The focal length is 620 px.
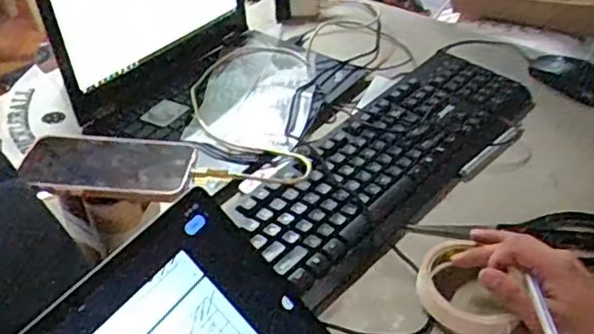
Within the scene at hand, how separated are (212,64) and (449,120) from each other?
33.4 cm

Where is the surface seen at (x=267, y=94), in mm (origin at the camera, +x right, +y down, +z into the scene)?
(-38, -96, 818)

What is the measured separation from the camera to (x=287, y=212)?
0.613 meters

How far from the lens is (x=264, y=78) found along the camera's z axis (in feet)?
2.749

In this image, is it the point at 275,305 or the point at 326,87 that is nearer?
the point at 275,305

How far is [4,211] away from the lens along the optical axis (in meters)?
0.479

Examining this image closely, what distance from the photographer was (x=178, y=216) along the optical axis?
44.0 centimetres

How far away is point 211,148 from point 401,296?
289mm

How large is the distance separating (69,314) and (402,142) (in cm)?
42.3

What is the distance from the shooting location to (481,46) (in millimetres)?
878

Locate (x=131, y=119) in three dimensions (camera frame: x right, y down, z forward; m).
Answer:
(-0.205, -0.059, 0.770)

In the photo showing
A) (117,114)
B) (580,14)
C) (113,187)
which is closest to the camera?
(113,187)

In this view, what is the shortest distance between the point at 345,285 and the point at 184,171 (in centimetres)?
17.7

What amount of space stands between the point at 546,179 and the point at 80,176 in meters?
0.486

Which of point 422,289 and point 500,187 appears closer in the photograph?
point 422,289

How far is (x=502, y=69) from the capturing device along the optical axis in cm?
81.4

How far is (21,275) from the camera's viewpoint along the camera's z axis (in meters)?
0.459

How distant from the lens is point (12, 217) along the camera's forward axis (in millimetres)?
480

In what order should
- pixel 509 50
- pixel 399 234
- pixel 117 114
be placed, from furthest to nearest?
pixel 509 50
pixel 117 114
pixel 399 234

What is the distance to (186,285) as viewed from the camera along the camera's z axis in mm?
424

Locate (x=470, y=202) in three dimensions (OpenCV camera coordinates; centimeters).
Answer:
(18.2, 3.7, 65.2)

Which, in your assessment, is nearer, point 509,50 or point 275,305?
point 275,305

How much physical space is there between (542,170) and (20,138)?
611 mm
